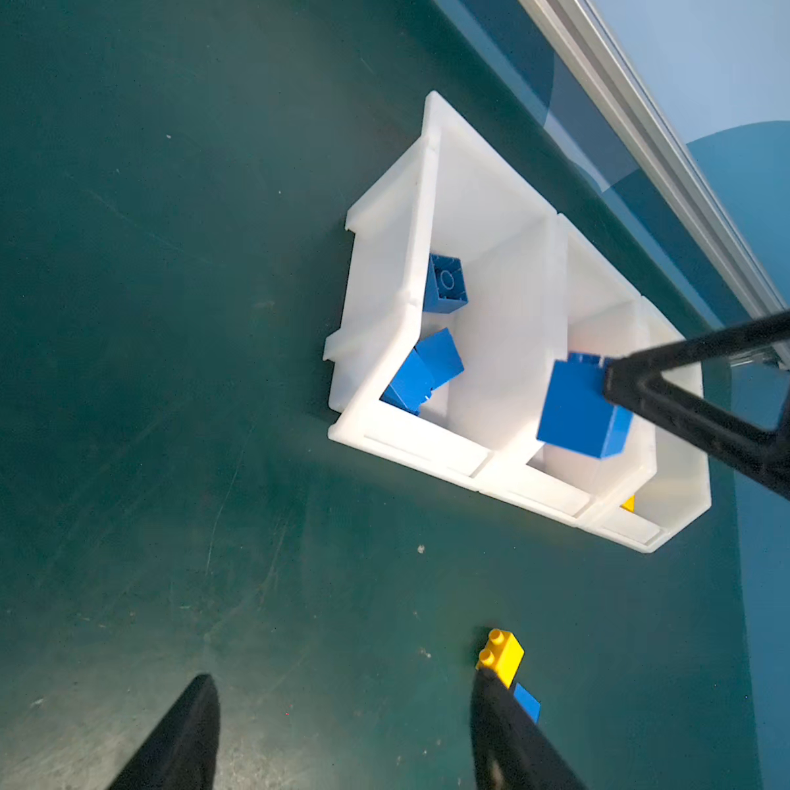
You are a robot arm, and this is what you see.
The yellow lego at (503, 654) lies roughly 0.25 m from the fingertips.
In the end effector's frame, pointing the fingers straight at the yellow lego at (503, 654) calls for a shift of 0.11 m to the right and 0.17 m down.
